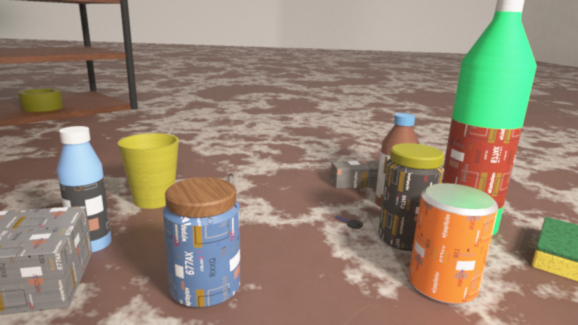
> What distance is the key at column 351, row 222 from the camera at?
576 mm
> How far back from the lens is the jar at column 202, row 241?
369 mm
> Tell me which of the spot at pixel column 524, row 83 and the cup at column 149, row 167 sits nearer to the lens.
The spot at pixel column 524, row 83
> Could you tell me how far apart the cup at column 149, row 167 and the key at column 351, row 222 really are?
301 mm
